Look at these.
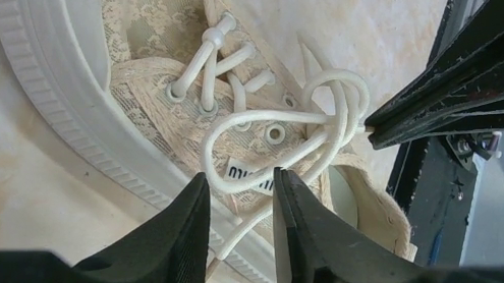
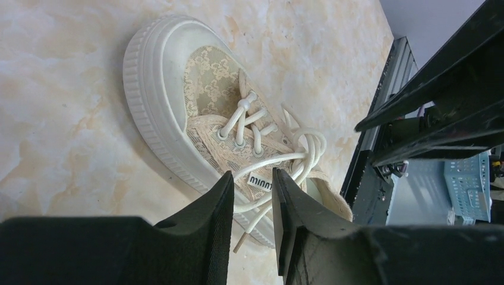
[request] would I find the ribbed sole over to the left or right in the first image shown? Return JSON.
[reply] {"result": "left"}
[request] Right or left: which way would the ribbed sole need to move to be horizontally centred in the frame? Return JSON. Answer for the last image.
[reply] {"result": "right"}
